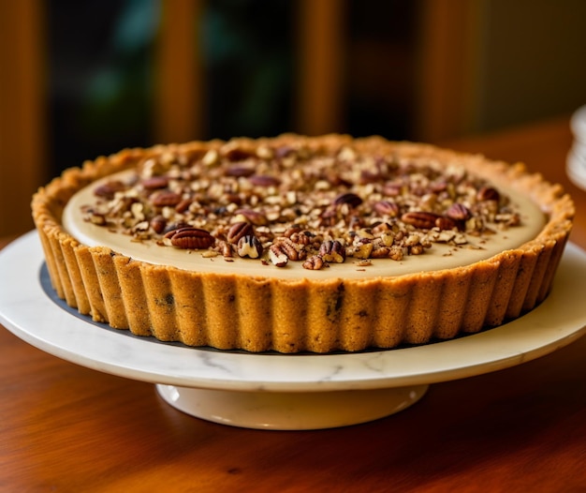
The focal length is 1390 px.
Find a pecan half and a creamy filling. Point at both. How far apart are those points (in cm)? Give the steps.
Pecan half: pixel (420, 219), depth ≈ 69.5 cm
Creamy filling: pixel (295, 268), depth ≈ 63.6 cm
Gap in the image plane ≈ 6.7 cm
Depth gap = 69.5 - 63.6 = 5.9 cm
Distance = √(gap in the image plane² + depth gap²) = √(6.7² + 5.9²) = 8.9 cm
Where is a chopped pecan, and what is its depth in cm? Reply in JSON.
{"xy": [253, 216], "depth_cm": 69.8}
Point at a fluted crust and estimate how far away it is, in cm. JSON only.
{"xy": [298, 300], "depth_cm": 62.6}
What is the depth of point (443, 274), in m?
0.635
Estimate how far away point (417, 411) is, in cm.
66.2
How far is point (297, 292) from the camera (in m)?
0.624
